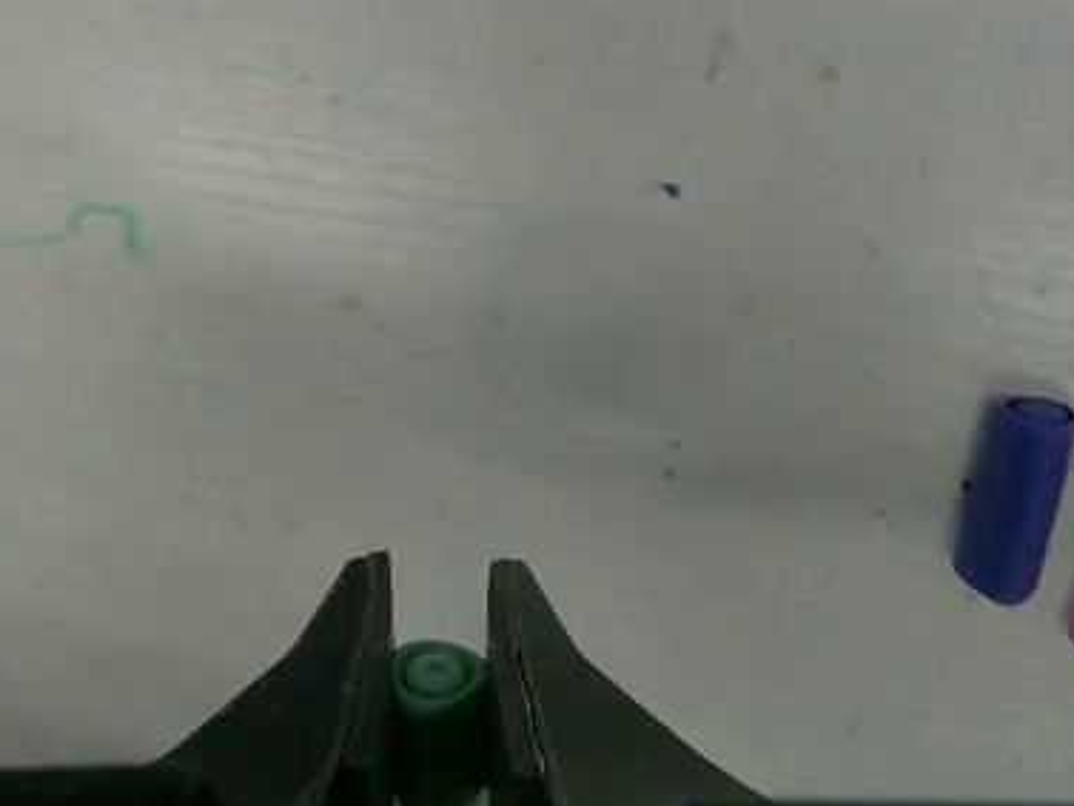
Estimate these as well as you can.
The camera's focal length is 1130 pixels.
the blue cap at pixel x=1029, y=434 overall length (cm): 3.1
